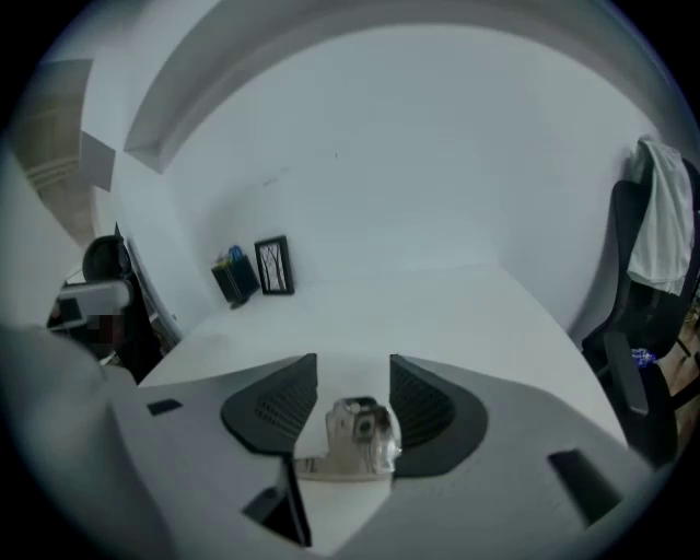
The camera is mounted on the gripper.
Need to know the nearer one: pixel x=264, y=237 or pixel x=434, y=183.
Pixel x=434, y=183.
dist pixel x=504, y=306 to pixel x=434, y=183? Spell it out.
Ten inches.
Along the viewing direction, how far away is pixel x=299, y=143? Spell it out.
Twelve inches.
Pixel x=228, y=301 from pixel x=466, y=270, distance? Spell it out.
Twenty-six inches.
Camera distance of pixel x=504, y=306? Spell it out.
Nine inches.
What's the range from the camera to pixel x=226, y=365? Spell it out.
Nine inches.
Pixel x=228, y=301 is how far from the camera? Spell it out.
Eighteen inches.
Say whether pixel x=466, y=270 is located less than 31 inches from the camera that shot this. Yes or no?
Yes.
